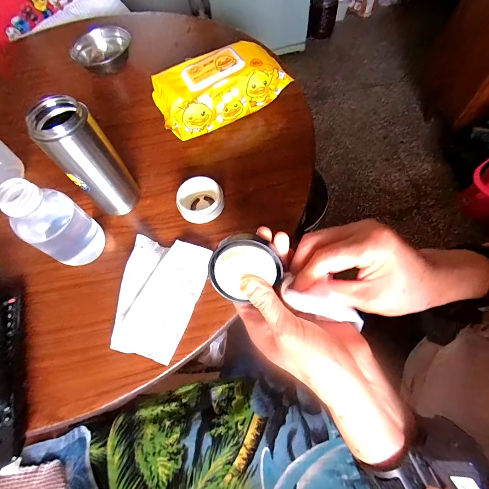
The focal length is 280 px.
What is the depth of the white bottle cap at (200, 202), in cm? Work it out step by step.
Opposite edges: (175, 200), (224, 200)
Real size ≈ 7.0 cm
Size in pixels = 224 - 175 = 49 px
Distance from the camera = focal length × real size / size in pixels = 280 × 7.0 / 49 = 40.0 cm
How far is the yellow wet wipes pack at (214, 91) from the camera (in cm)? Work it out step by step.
Opposite edges: (164, 126), (286, 72)
Real size ≈ 23.0 cm
Size in pixels = √((286 - 164)² + (126 - 72)²) = 133 px
Distance from the camera = focal length × real size / size in pixels = 280 × 23.0 / 133 = 48.4 cm
